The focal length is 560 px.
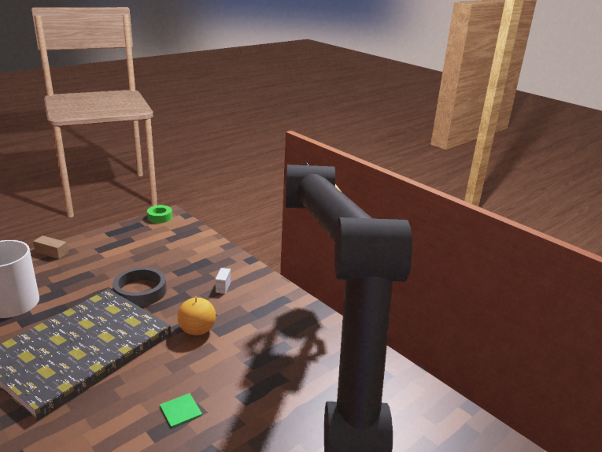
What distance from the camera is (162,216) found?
128.6 centimetres

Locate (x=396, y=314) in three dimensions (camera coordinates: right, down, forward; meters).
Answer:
(0.242, 0.225, 1.433)

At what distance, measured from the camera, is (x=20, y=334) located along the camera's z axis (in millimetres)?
900

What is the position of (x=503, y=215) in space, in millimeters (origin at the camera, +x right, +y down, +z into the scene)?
(1015, -53, 2823)

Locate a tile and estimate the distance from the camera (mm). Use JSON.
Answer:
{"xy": [180, 410], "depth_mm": 799}

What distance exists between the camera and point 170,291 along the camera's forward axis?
1.057 metres

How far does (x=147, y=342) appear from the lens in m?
0.905

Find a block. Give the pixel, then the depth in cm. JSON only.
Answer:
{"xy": [50, 246], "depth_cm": 113.1}

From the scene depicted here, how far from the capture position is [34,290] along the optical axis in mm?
991

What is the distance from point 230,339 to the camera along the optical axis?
0.944 m

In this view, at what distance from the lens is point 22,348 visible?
0.871 m

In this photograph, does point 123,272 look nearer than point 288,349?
No

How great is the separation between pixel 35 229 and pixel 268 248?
1.025 meters

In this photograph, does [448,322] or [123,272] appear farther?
[448,322]

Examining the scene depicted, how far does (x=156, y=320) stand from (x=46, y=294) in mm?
240

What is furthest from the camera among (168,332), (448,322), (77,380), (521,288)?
(448,322)

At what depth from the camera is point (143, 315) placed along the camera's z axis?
958 millimetres

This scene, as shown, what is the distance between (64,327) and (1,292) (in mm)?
127

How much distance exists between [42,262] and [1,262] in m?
0.118
